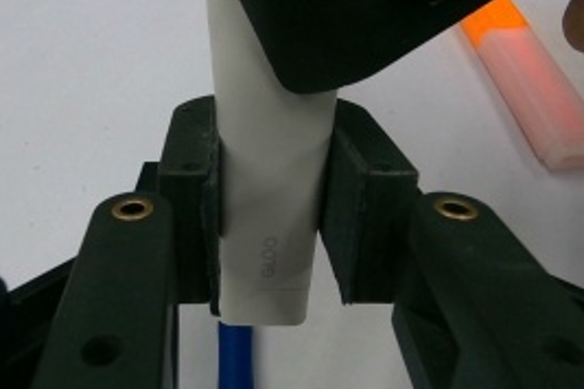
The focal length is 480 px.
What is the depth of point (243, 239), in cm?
9.8
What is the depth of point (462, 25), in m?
0.26
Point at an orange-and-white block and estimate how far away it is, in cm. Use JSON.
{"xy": [534, 84], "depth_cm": 21.3}
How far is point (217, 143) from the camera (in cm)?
9.1
